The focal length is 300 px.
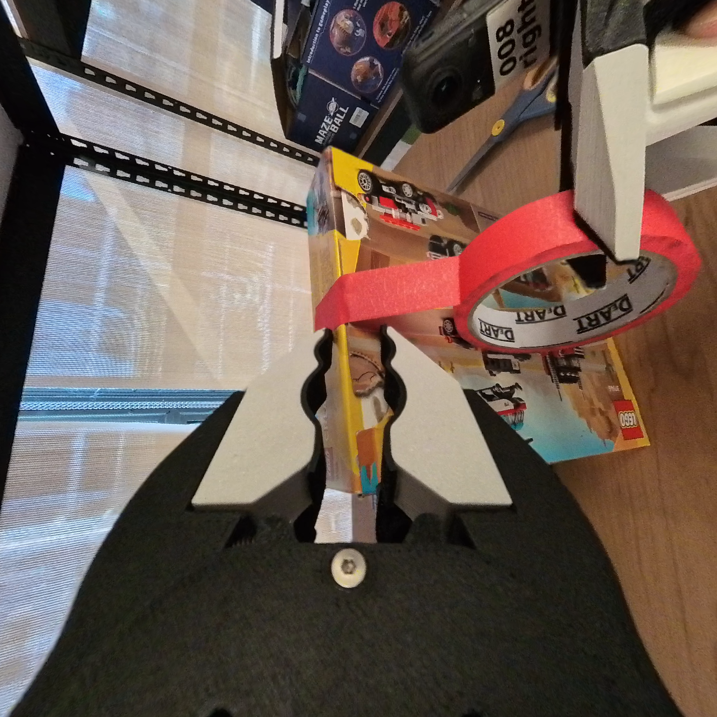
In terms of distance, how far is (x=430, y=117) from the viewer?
7.57 inches

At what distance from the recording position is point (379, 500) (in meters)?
0.13

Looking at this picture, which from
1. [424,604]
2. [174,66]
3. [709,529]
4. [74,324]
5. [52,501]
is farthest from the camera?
[174,66]

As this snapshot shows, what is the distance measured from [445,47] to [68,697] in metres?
0.26

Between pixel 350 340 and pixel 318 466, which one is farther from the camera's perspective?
pixel 350 340

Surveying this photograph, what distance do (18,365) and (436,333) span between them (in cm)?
61.6

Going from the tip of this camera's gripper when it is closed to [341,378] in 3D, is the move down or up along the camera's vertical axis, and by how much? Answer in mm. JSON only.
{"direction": "down", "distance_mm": 24}

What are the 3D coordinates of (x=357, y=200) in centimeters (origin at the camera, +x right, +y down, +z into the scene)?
(-0.1, -9.1, 17.3)

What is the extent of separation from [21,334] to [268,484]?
627 millimetres

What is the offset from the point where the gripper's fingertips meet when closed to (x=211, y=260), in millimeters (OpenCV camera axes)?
(-301, -186, 462)

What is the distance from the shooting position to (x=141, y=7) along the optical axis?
63.1cm

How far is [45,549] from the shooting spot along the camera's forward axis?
0.43 m

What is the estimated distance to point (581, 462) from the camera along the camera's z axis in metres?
0.28

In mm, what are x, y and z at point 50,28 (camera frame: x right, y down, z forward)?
(-491, -528, 481)

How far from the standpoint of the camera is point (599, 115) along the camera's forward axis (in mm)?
95

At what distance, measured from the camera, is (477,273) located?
129mm

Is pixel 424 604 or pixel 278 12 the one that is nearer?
pixel 424 604

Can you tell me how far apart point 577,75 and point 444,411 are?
0.431 ft

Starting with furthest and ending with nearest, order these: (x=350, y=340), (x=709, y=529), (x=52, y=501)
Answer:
(x=52, y=501)
(x=709, y=529)
(x=350, y=340)

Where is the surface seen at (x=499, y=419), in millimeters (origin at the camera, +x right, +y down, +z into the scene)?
(39, 17, 84)

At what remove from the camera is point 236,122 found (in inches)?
27.12

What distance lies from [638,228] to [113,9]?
1014 mm

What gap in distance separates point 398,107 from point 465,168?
1.095 feet

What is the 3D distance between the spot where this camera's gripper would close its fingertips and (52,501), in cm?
58.1

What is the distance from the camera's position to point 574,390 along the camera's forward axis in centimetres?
21.4

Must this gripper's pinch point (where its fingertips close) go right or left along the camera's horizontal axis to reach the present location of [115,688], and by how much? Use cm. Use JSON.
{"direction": "left", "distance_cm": 3.1}

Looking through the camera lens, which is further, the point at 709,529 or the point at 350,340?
the point at 709,529
